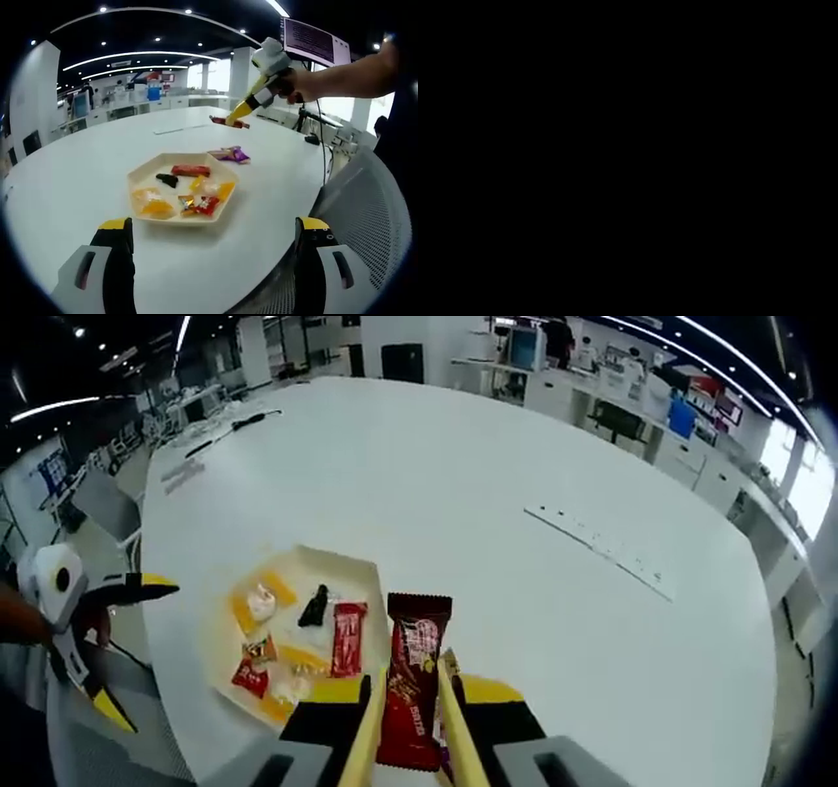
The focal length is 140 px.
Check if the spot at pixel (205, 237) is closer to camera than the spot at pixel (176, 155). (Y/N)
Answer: Y
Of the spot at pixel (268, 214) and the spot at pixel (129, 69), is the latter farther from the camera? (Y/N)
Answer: Y
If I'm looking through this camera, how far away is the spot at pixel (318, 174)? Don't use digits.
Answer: thirteen inches
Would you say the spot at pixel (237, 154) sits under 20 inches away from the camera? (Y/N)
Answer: Y
